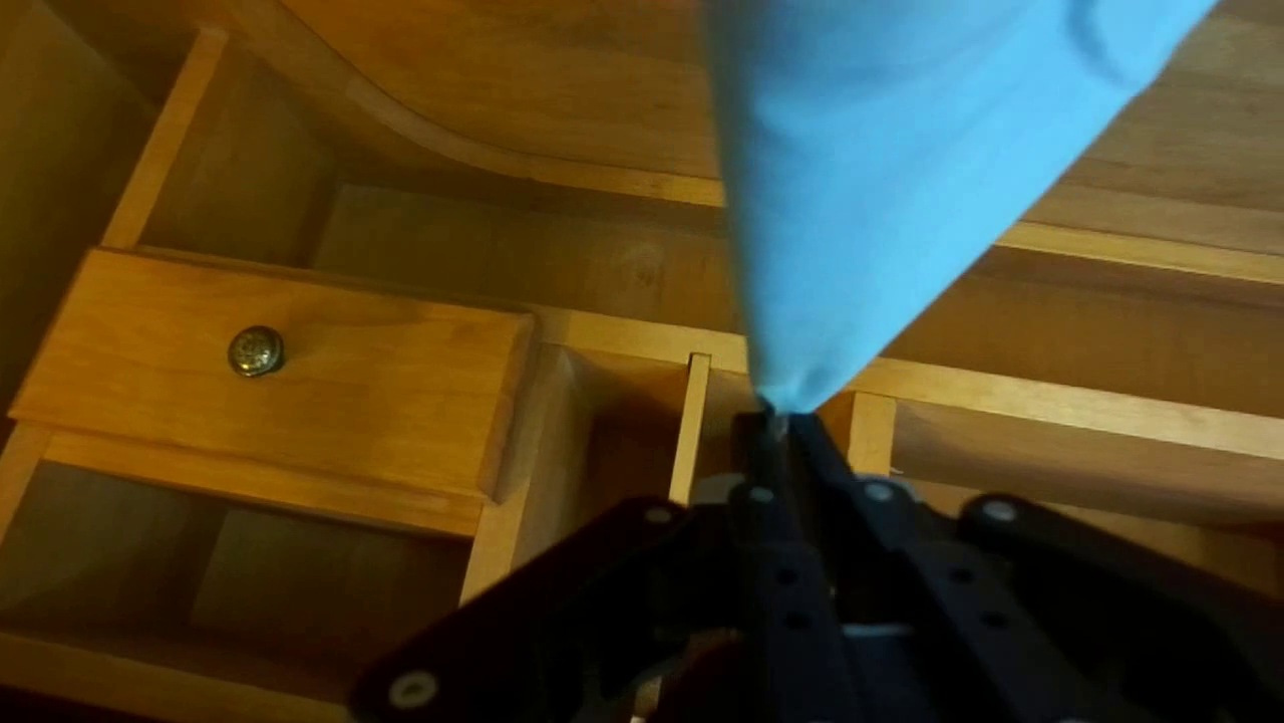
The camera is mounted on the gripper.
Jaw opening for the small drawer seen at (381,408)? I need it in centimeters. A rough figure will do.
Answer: 8 cm
